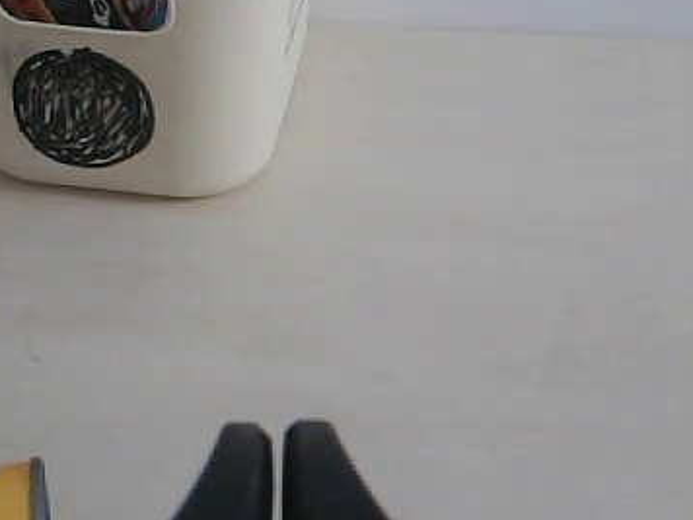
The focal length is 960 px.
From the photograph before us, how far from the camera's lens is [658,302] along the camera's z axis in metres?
0.44

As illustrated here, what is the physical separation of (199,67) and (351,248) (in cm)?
11.0

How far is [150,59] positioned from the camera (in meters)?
0.42

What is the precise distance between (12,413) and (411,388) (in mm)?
154

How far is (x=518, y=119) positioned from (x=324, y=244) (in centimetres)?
17.4

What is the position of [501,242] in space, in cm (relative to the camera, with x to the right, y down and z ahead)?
(7.5, -0.9, 46.9)

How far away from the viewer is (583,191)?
0.51 metres

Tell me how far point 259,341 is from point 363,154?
16.3cm

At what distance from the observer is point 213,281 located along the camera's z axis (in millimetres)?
429

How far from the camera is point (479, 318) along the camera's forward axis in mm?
421

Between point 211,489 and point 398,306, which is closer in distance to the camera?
point 211,489

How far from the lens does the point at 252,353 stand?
393mm

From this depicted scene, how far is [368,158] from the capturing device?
0.52 meters

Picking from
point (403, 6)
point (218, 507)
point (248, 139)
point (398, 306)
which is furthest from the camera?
point (403, 6)

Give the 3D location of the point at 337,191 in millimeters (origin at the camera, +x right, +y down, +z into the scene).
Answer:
(-5, -35, 494)

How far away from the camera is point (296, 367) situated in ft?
1.27

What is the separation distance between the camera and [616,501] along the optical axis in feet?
1.14

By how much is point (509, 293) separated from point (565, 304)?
0.081 feet

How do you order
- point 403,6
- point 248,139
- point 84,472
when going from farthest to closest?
point 403,6, point 248,139, point 84,472

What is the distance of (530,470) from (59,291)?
0.692 feet

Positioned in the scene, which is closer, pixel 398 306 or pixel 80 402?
pixel 80 402

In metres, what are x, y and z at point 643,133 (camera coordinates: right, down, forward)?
(0.171, -0.073, 0.564)

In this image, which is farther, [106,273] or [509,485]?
[106,273]
